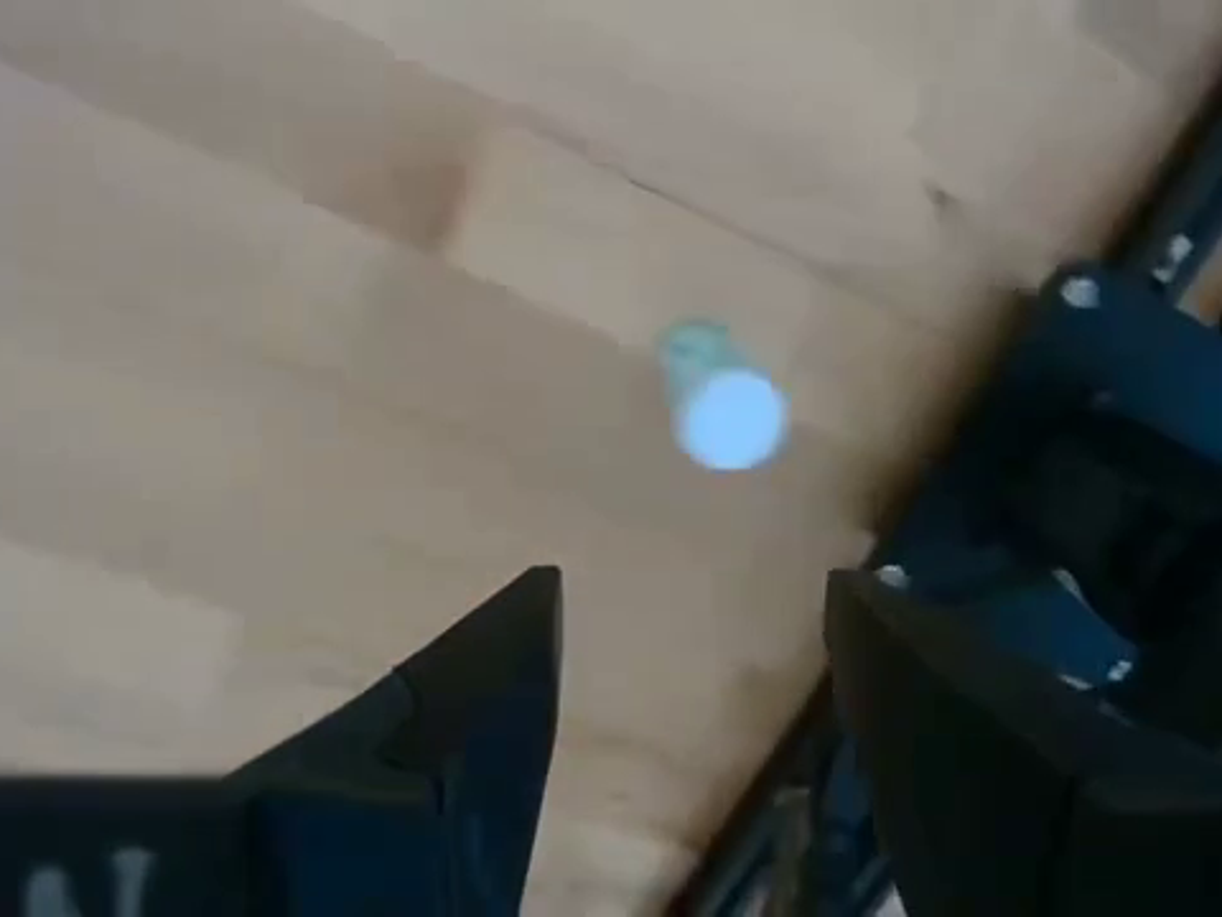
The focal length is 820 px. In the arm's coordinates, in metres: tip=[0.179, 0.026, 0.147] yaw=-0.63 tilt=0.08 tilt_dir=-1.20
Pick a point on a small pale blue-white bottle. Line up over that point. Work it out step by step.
Small pale blue-white bottle: pixel (726, 403)
Where the gripper would land: (630, 309)
Error right in the picture ≈ 0.021 m
Error up in the picture ≈ -0.010 m
Picture right, in the arm's axes = (cos(yaw), sin(yaw)) = (cos(-0.63), sin(-0.63)) = (0.808, -0.589)
Picture up, in the arm's axes = (-sin(yaw), cos(yaw)) = (0.589, 0.808)
Move = error right * picture right + error up * picture up = 0.021 * (0.808, -0.589) + (-0.010) * (0.589, 0.808) = (0.011, -0.020) m
Goal = tip + move = (0.179, 0.026) + (0.011, -0.020) = (0.190, 0.006) m
Distance to move = sqrt(0.011^2 + (-0.020)^2) = 0.023 m
Lined up before moving (within 0.02 m)? 0.023 >= 0.02, so no
